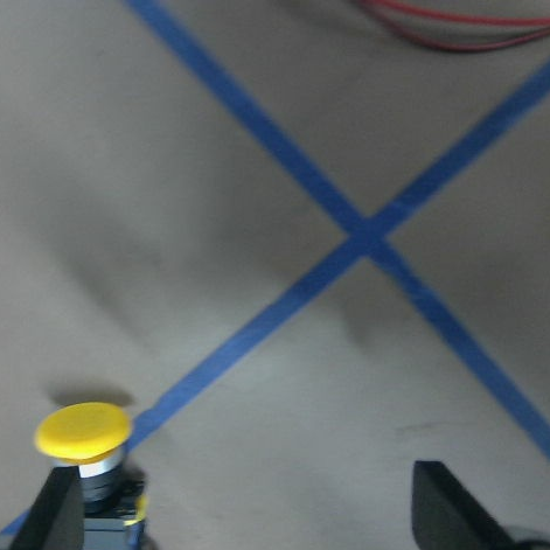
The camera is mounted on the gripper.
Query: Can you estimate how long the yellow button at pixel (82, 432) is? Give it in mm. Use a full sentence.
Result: The real-world length of the yellow button at pixel (82, 432) comes to approximately 38 mm.
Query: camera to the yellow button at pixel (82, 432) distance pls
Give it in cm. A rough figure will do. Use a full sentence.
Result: The depth of the yellow button at pixel (82, 432) is 22 cm.
